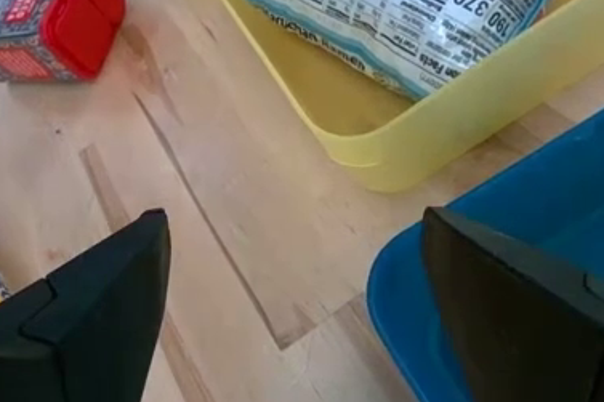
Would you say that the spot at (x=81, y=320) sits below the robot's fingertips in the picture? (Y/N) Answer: Y
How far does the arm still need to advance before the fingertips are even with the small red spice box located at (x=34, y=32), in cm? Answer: 18.9
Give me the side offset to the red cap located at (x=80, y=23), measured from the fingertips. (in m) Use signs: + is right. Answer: -0.112
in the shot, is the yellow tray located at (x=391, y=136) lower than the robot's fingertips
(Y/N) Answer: N
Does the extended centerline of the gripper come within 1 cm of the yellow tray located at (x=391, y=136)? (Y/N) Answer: N
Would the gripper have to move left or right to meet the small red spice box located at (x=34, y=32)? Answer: left
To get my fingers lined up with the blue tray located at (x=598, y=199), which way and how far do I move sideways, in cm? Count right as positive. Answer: +10.6
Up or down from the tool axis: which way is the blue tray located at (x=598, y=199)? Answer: down
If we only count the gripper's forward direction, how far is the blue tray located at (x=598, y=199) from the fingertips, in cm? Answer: 6.4
